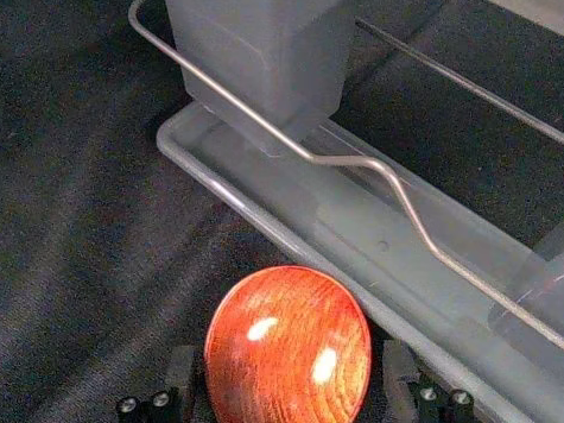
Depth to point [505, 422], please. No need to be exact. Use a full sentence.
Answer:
The camera is separated from point [505, 422] by 17 centimetres.
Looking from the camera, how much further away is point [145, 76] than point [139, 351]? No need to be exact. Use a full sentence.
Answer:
From the viewpoint, point [145, 76] is farther than point [139, 351] by approximately 6 centimetres.
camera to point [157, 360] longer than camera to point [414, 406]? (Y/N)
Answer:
Y
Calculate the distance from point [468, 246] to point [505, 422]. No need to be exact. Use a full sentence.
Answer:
distance from point [468, 246] to point [505, 422] is roughly 7 centimetres
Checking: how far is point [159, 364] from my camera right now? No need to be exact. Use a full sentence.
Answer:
In camera coordinates, point [159, 364] has a depth of 19 centimetres.
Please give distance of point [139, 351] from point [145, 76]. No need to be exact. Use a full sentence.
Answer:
Measured point to point, point [139, 351] and point [145, 76] are 15 centimetres apart.
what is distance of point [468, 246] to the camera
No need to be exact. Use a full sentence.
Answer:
Point [468, 246] is at a depth of 21 centimetres.
